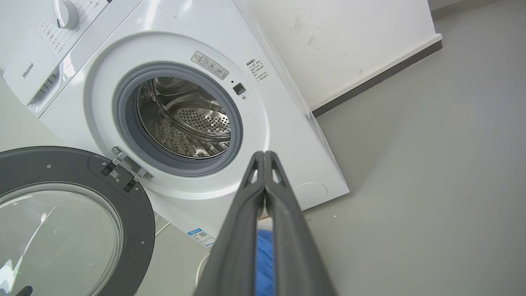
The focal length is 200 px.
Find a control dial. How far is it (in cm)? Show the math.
Pixel: (65, 12)
Edge pixels: (56, 16), (77, 12)
Apparent span = √((77 − 56)² + (16 − 12)²) = 21 px
Real span ≈ 4.4 cm
Depth = focal length × real span / apparent span = 200 × 4.4 / 21 = 41.9 cm
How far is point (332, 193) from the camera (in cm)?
63.8
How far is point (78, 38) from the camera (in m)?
0.421
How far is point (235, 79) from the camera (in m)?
0.463
